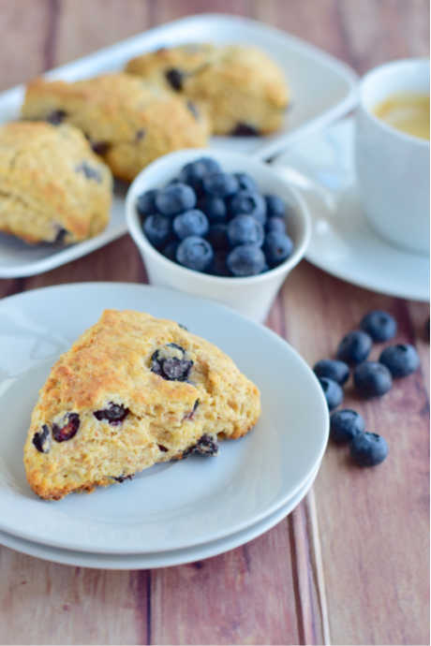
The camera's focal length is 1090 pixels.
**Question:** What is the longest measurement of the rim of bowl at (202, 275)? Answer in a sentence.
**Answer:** The estimated length of the rim of bowl at (202, 275) is 7.8 cm.

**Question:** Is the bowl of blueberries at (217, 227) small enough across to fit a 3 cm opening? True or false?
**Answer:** false

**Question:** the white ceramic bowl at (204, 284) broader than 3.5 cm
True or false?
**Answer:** true

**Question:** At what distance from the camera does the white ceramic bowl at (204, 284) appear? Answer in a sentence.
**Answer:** The white ceramic bowl at (204, 284) sits 43.5 cm from the camera.

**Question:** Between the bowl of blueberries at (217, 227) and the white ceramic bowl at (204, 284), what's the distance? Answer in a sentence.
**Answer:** The distance of the bowl of blueberries at (217, 227) from the white ceramic bowl at (204, 284) is about 2.8 cm.

